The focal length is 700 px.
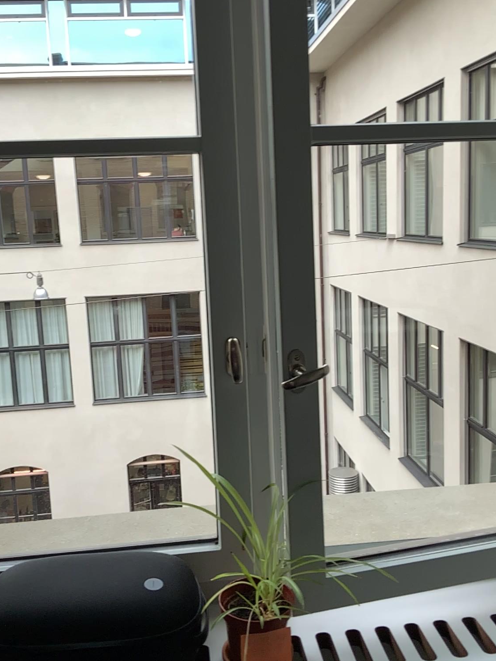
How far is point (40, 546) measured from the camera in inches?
50.4

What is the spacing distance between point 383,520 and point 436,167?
6.52ft

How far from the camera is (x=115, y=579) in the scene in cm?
106

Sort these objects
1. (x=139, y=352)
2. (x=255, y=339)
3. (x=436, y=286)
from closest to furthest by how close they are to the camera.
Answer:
(x=255, y=339)
(x=139, y=352)
(x=436, y=286)

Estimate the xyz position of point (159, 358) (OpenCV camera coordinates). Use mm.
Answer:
(-340, 108, 2683)

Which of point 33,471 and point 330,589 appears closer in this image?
point 330,589

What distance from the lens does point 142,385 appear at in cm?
267

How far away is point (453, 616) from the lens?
1198 mm

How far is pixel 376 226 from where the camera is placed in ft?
11.3

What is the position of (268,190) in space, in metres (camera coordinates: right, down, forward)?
(0.03, -0.22, 1.12)

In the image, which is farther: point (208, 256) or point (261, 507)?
point (261, 507)

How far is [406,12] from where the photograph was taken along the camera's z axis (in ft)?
10.3

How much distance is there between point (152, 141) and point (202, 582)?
0.76 meters

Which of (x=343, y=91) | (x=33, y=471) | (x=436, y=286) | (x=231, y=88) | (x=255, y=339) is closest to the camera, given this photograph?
(x=231, y=88)

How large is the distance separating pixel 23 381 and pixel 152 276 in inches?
63.7

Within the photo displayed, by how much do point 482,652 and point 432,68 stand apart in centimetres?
249

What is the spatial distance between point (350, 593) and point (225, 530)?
0.23m

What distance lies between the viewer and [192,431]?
270 cm

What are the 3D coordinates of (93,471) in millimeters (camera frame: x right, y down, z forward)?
(-572, 519, 2605)

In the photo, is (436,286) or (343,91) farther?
(343,91)

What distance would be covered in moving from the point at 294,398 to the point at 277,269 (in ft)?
0.65

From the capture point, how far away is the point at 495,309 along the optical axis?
2231 millimetres

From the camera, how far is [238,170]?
1148 mm
